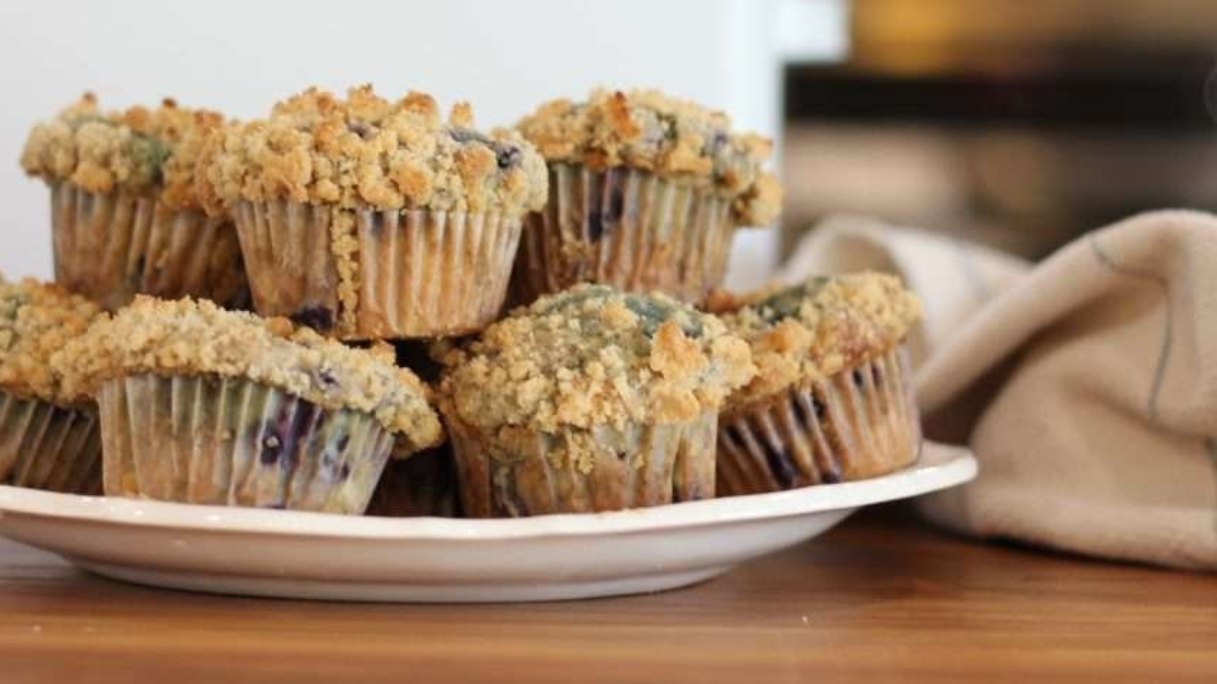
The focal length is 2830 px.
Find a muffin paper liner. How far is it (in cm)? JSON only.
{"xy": [236, 445], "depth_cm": 58.1}
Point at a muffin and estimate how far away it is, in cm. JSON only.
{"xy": [245, 409], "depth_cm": 58.0}
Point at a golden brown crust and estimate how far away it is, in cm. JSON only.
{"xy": [252, 360], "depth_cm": 57.8}
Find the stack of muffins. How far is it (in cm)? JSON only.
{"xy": [408, 316], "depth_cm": 62.3}
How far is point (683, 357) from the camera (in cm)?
59.4
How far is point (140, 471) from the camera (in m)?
0.589
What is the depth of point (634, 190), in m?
0.665
